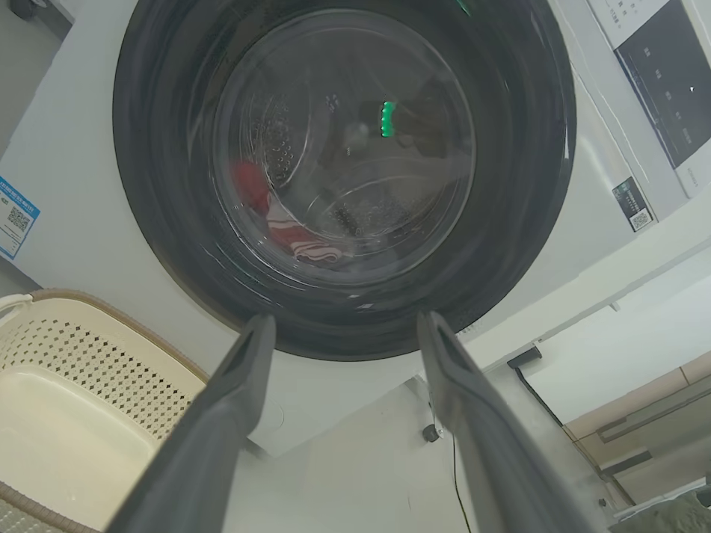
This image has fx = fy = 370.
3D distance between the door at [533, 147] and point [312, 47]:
24.4 centimetres
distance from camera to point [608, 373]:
264.4 centimetres
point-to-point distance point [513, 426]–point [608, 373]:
322.7 centimetres
